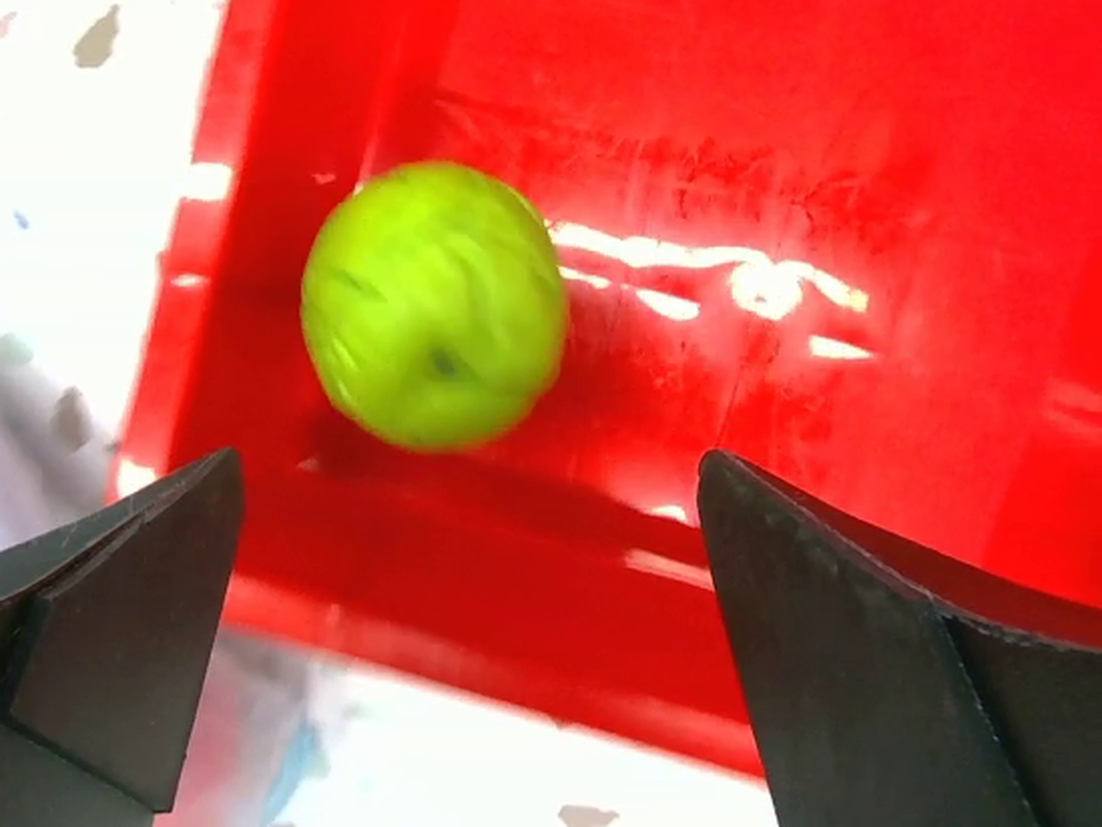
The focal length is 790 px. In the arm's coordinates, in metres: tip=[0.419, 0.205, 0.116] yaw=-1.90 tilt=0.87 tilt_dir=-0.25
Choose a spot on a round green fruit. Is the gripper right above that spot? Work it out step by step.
Round green fruit: pixel (434, 334)
Where the gripper would land: (489, 445)
Offset right in the image: about -0.011 m
Offset up in the image: about 0.027 m
Image right, in the arm's axes = (cos(yaw), sin(yaw)) = (cos(-1.90), sin(-1.90)) = (-0.323, -0.946)
Image up, in the arm's axes = (-sin(yaw), cos(yaw)) = (0.946, -0.323)
Move = offset right * image right + offset up * image up = -0.011 * (-0.323, -0.946) + 0.027 * (0.946, -0.323) = (0.029, 0.002) m
Target = tip + move = (0.419, 0.205) + (0.029, 0.002) = (0.448, 0.207) m
Distance to move = sqrt(0.029^2 + 0.002^2) = 0.029 m
Lined up (within 0.02 m)? 0.029 >= 0.02, so no
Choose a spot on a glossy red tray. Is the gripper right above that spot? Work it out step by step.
Glossy red tray: pixel (942, 123)
Where the gripper would land: (489, 445)
Offset right in the image: about 0.127 m
Offset up in the image: about 0.089 m
Image right, in the arm's axes = (cos(yaw), sin(yaw)) = (cos(-1.90), sin(-1.90)) = (-0.323, -0.946)
Image up, in the arm's axes = (-sin(yaw), cos(yaw)) = (0.946, -0.323)
Move = offset right * image right + offset up * image up = 0.127 * (-0.323, -0.946) + 0.089 * (0.946, -0.323) = (0.043, -0.149) m
Target = tip + move = (0.419, 0.205) + (0.043, -0.149) = (0.462, 0.056) m
Distance to move = sqrt(0.043^2 + (-0.149)^2) = 0.155 m
Lined up (within 0.02 m)? 0.155 >= 0.02, so no
